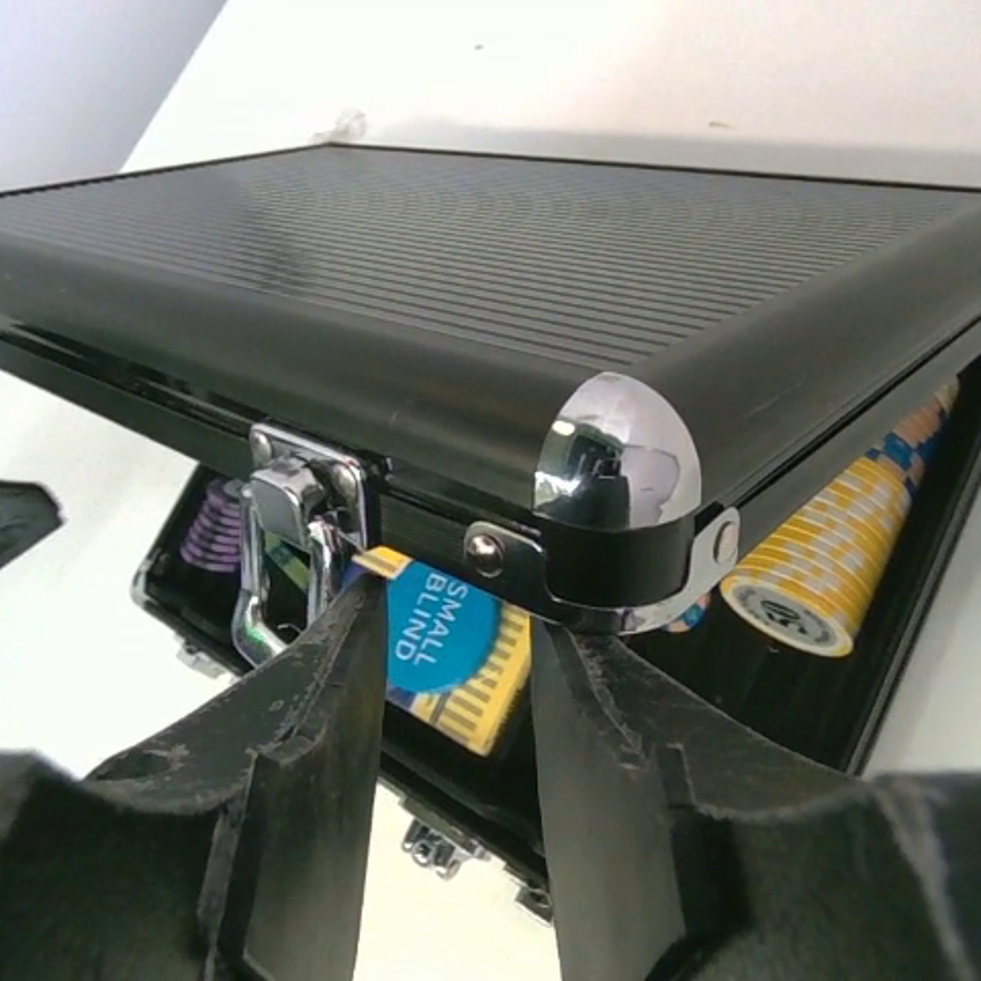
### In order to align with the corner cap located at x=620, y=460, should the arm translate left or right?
right

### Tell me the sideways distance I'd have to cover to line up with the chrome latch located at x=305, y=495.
left by 0.022 meters

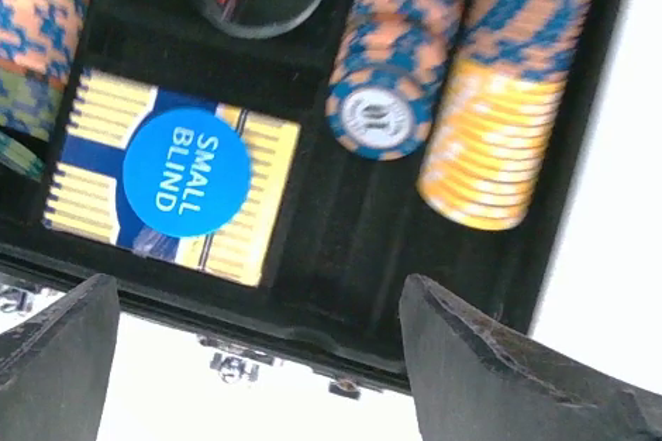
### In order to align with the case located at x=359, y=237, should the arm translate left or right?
right

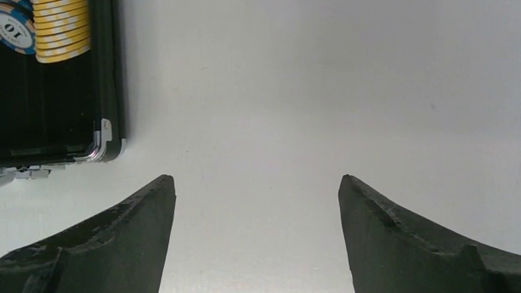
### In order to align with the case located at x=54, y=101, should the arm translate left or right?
left

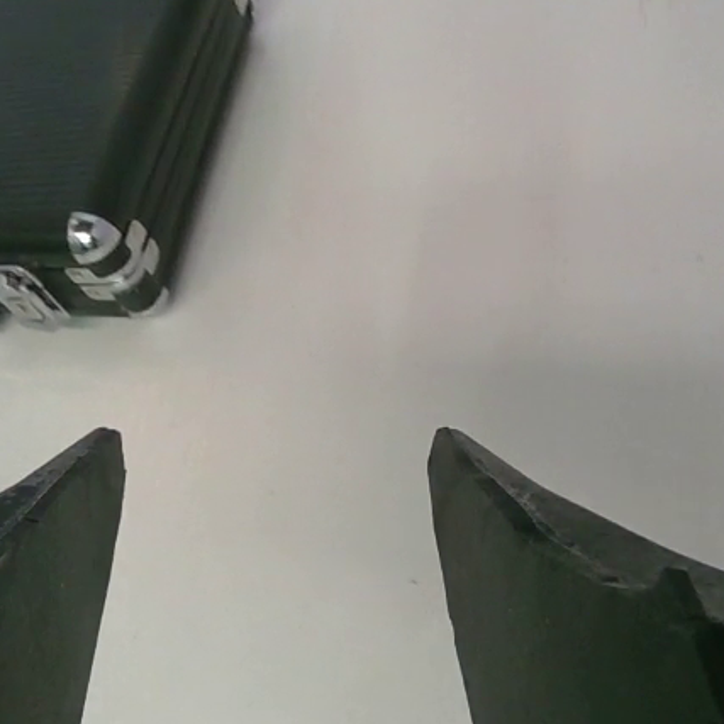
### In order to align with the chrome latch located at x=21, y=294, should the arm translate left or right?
left

